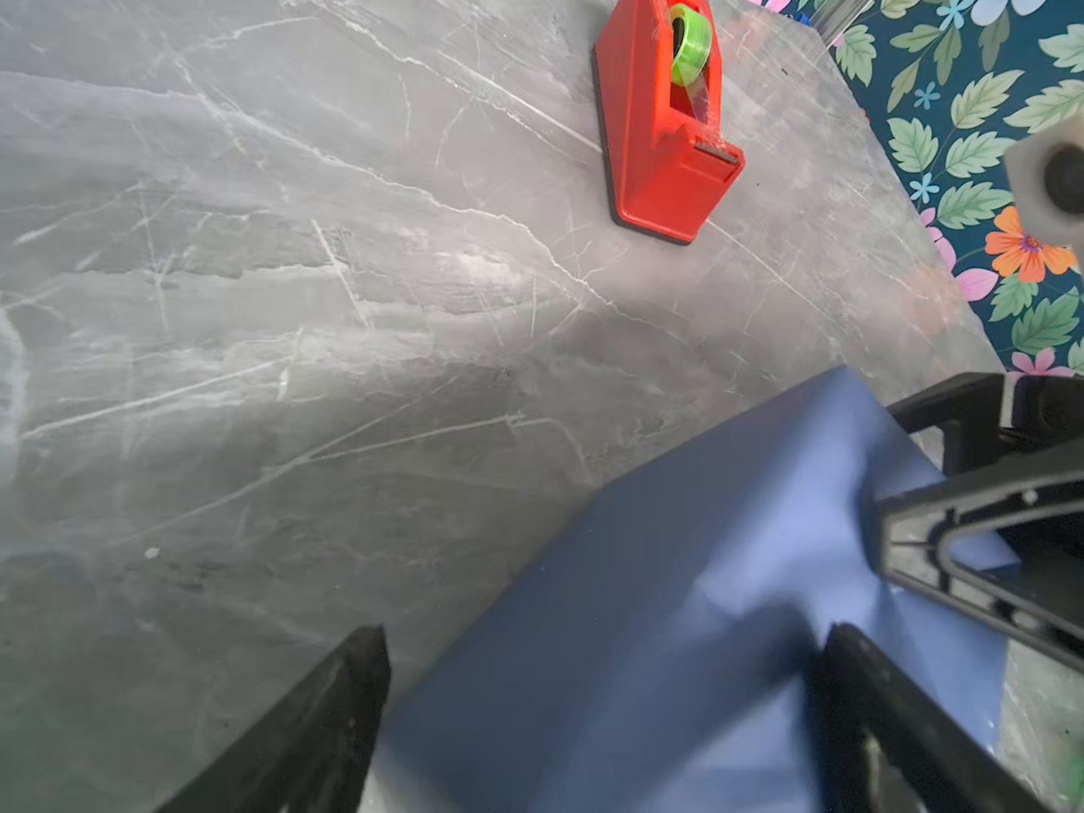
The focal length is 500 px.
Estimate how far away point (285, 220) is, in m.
0.212
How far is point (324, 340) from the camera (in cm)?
20.1
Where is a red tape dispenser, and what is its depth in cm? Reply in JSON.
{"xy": [673, 168], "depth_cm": 28.3}
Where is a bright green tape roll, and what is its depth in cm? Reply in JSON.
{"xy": [689, 24], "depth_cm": 30.1}
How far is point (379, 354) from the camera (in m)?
0.210
